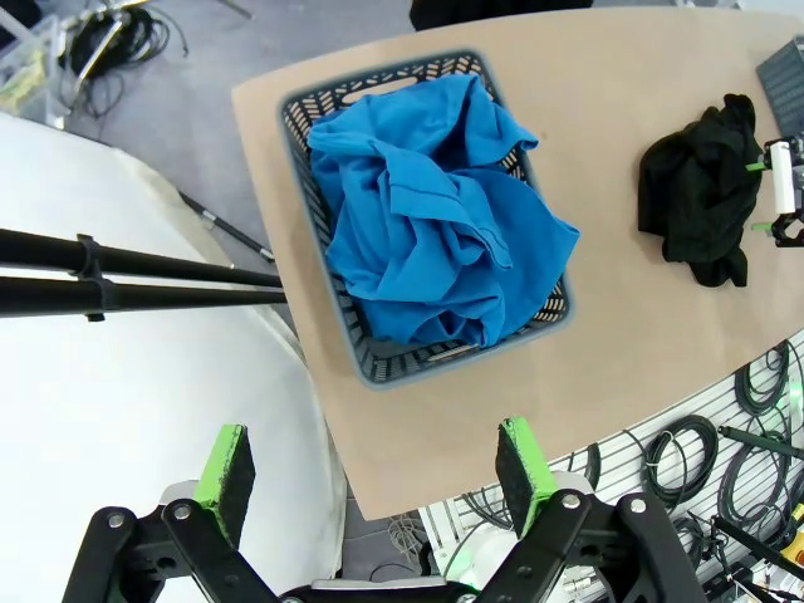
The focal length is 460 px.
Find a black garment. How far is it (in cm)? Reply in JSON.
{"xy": [696, 185], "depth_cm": 46.9}
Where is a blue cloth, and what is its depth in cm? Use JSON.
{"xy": [447, 248], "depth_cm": 38.4}
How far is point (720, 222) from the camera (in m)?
0.485
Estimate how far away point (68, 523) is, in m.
0.373
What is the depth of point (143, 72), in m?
1.391
